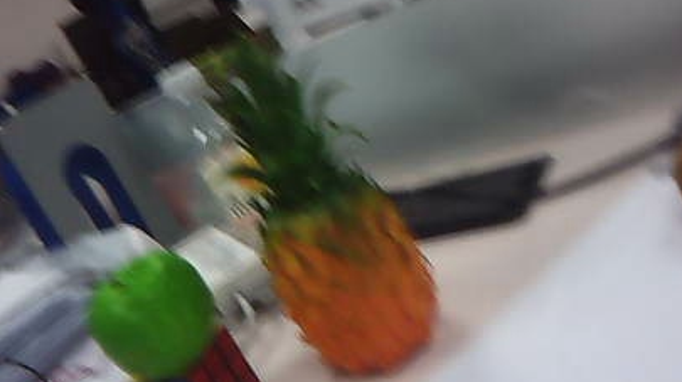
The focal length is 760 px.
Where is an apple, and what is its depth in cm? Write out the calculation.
Location: (150, 312)
Opposite edges: (108, 355), (203, 280)
Span in the image = sqrt((203 - 108)^2 + (355 - 280)^2) = 121 px
True span: about 7.6 cm
Distance from the camera = focal length * true span / span in the image = 760 * 7.6 / 121 = 47.7 cm
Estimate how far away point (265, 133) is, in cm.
47.4
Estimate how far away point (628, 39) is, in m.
0.627
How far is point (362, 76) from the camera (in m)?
0.761
